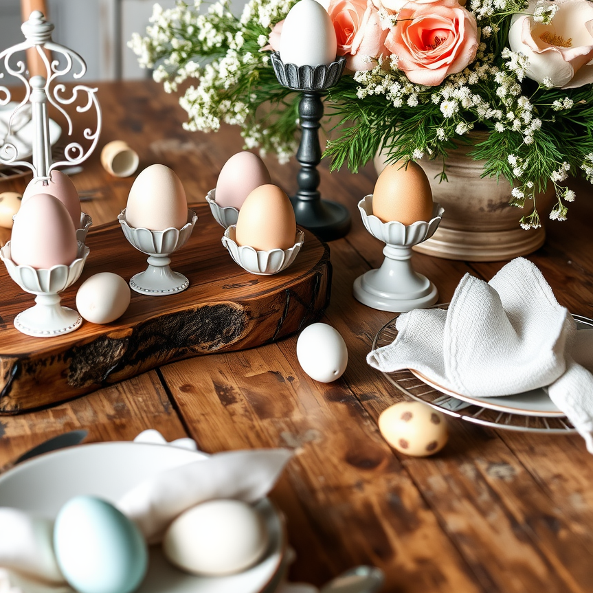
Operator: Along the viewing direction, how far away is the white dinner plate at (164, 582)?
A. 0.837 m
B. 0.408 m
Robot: A.
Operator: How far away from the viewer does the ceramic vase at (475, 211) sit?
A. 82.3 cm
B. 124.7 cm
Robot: B.
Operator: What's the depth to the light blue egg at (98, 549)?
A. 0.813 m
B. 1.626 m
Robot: A.
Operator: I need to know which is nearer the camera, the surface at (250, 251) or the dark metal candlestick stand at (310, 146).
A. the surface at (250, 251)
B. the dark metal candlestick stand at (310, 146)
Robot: A.
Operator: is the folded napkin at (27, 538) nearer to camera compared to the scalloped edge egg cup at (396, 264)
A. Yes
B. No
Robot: A.
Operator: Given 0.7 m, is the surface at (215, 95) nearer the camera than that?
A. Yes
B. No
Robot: B.
